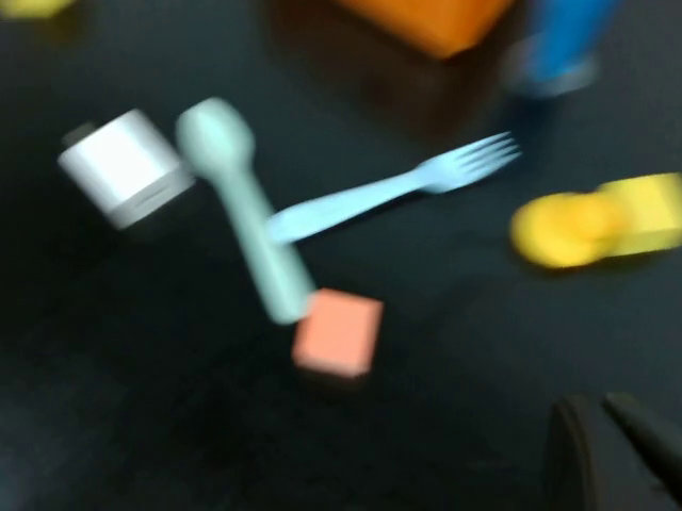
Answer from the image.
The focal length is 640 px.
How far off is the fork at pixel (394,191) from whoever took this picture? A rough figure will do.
43 centimetres.
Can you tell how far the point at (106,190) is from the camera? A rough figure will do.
41 centimetres.
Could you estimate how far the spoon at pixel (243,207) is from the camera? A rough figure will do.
42 centimetres.
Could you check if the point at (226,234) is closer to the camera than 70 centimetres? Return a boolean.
True
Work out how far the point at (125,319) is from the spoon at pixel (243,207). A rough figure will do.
10 centimetres.
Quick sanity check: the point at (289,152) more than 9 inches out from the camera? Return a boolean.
True
